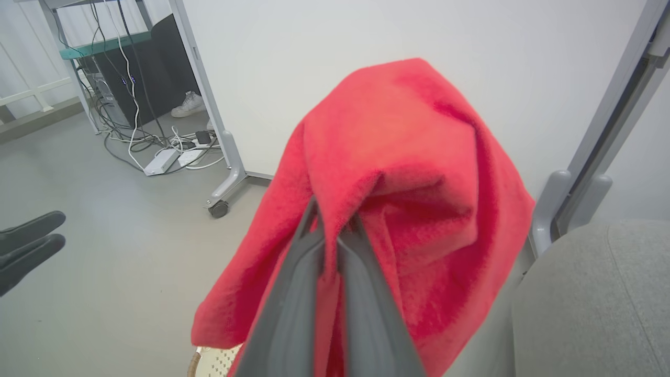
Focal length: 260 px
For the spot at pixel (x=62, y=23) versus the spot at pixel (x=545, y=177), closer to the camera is the spot at pixel (x=545, y=177).
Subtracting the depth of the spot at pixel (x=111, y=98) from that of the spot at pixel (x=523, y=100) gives -91.9 cm.
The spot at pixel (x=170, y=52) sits 171.0 cm from the camera.
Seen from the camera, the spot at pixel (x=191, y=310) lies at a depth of 61.3 cm.
